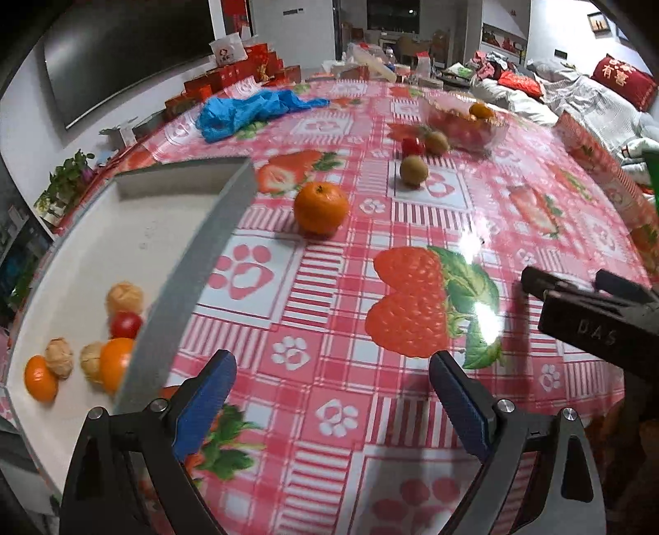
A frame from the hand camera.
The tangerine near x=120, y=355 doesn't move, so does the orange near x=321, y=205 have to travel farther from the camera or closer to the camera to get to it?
Closer.
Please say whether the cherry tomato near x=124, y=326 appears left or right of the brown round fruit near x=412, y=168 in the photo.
Left.
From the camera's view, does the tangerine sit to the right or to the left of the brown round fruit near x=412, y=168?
Left.
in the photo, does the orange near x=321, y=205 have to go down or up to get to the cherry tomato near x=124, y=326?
Down.
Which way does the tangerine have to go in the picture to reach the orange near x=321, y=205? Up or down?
Up.
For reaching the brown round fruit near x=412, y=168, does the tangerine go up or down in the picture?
Up.
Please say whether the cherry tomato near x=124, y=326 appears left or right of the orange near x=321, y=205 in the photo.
Left.
